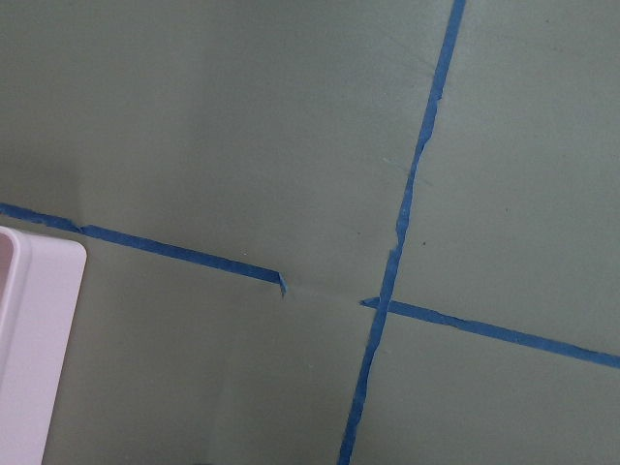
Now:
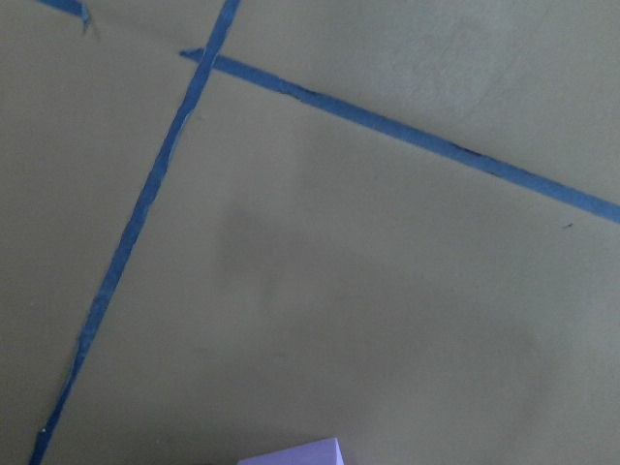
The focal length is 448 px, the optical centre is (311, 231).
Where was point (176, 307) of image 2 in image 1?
out of view
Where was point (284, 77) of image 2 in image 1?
[443, 312]
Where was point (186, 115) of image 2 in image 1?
[374, 351]
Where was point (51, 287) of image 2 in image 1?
out of view
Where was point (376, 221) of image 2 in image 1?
[529, 412]
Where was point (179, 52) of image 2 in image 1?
[360, 302]
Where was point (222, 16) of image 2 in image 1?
[388, 271]
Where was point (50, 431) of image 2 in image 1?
out of view
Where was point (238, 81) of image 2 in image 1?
[409, 320]
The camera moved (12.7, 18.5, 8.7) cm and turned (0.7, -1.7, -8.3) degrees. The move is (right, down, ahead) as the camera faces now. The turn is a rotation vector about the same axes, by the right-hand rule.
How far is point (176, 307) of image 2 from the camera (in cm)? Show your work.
Same point in image 1: out of view, so can't triangulate
Estimated depth ~ 27.6 cm
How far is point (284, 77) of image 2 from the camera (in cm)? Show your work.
Same point in image 1: (443, 312)
Lens distortion: small
Without the rotation = (443, 312) rotated by (-0.7, 1.7, 8.3) degrees = (444, 338)
Disparity in y = 338 - 77 = 261 px
Pixels from centre = 338 - 231 = 107 px
Depth = (focal length * move down - pixels from centre * move ahead) / disparity = (448 * 18.5 - 107 * 8.7) / 261 = (8288 - 930.9) / 261 = 7357.1 / 261 = 28.2 cm
